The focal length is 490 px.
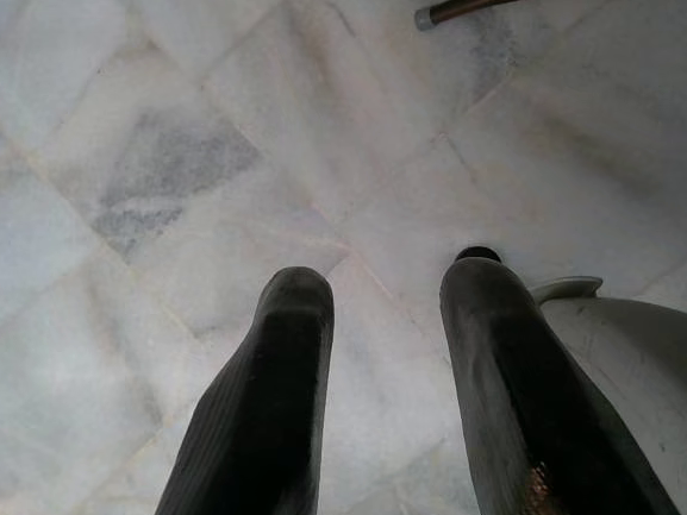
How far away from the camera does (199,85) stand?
665mm

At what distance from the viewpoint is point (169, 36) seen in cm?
66.8

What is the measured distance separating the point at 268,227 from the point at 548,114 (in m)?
0.392

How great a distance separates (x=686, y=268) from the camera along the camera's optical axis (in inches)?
23.28

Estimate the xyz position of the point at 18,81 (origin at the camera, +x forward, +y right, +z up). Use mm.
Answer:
(702, -465, 252)

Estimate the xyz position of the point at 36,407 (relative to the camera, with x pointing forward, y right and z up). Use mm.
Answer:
(724, -452, -221)

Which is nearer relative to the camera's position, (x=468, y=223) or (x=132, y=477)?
(x=468, y=223)

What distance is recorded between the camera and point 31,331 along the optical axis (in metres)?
0.718

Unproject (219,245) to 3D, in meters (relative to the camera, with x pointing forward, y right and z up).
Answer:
(0.672, -0.170, 0.017)

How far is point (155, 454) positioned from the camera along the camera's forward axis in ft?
2.305

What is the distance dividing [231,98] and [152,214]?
0.640 feet

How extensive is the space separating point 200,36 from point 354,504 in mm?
675

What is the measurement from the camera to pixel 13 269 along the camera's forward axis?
2.352 ft

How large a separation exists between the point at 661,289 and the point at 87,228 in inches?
30.58

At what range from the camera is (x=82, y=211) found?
0.698 m

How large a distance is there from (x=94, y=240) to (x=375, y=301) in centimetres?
40.9

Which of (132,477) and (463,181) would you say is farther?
(132,477)

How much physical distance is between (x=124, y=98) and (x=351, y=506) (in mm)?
647

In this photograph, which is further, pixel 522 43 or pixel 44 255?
pixel 44 255

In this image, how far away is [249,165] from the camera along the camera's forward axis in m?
0.660

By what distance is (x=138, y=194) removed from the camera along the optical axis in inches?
26.95
